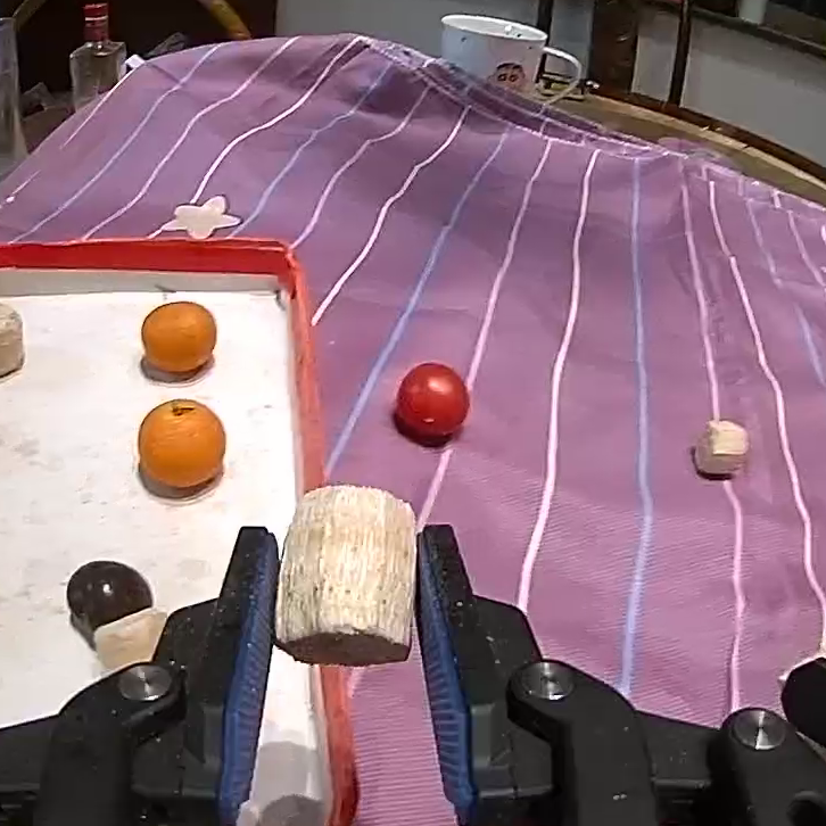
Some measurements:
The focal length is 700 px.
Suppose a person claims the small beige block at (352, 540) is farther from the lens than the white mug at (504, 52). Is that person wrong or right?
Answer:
wrong
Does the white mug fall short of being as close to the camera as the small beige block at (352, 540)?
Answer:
yes
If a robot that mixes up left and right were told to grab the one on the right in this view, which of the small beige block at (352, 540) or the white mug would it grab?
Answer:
the small beige block
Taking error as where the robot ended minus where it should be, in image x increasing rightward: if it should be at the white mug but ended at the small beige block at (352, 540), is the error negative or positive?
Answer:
negative
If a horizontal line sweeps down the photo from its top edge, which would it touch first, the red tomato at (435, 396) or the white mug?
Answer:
the white mug
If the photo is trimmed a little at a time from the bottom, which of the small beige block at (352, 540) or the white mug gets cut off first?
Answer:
the small beige block
